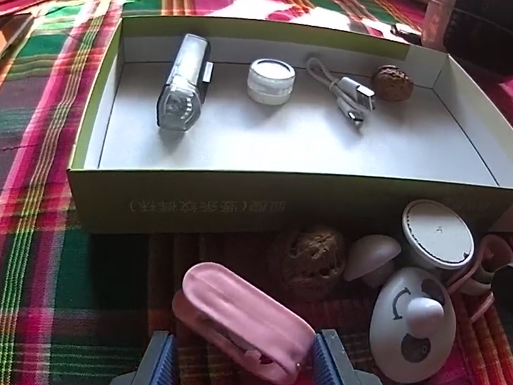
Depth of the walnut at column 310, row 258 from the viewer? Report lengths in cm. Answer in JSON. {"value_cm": 13.1}
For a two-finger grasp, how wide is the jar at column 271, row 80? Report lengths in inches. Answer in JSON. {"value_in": 1.1}
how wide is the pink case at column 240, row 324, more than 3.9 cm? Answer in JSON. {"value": false}
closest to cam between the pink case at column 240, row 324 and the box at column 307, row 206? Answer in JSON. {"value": "pink case"}
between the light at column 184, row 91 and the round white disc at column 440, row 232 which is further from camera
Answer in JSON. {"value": "light"}
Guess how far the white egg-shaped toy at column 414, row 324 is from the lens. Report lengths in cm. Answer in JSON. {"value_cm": 12.5}
